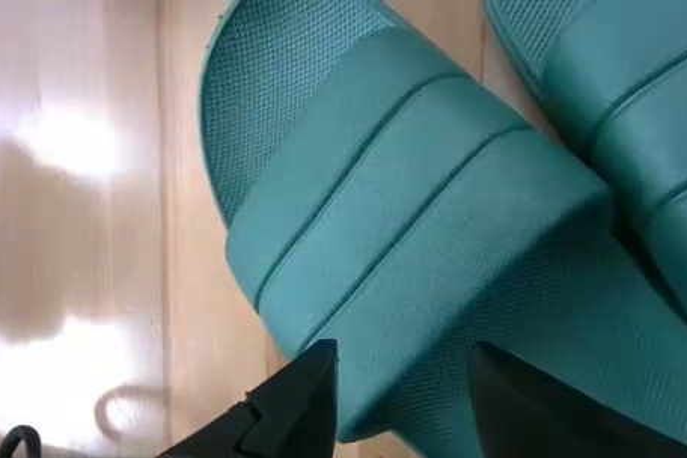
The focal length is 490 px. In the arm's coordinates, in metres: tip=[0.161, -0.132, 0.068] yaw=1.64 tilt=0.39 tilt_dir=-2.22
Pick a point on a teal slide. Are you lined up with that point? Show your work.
Teal slide: pixel (424, 243)
Spot straight below the gripper: (423, 338)
Error right in the picture ≈ 0.000 m
Error up in the picture ≈ 0.025 m
Picture right, in the arm's axes = (cos(yaw), sin(yaw)) = (cos(1.64), sin(1.64)) = (-0.069, 0.998)
Picture up, in the arm's axes = (-sin(yaw), cos(yaw)) = (-0.998, -0.069)
Move = error right · picture right + error up · picture up = 0.000 · (-0.069, 0.998) + 0.025 · (-0.998, -0.069) = (-0.025, -0.002) m
Goal = tip + move = (0.161, -0.132) + (-0.025, -0.002) = (0.136, -0.134) m
Length of the move = √((-0.025)² + (-0.002)²) = 0.025 m
Lined up (within 0.02 m)? 0.025 ≥ 0.02, so no
